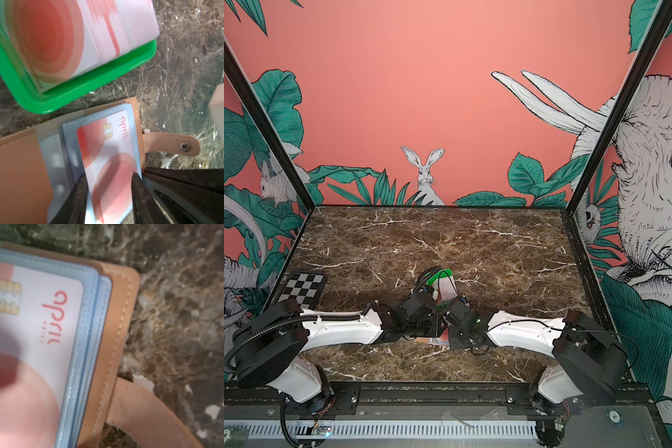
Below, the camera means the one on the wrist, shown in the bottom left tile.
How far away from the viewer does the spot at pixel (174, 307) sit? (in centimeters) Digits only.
8.2
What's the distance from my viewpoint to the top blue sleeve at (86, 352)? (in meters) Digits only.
0.075
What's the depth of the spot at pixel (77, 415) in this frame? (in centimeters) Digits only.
8.0
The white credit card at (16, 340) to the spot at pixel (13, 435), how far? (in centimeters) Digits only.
4.2
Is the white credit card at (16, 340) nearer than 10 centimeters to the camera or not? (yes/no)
yes
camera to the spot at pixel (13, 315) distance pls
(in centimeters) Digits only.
7.0
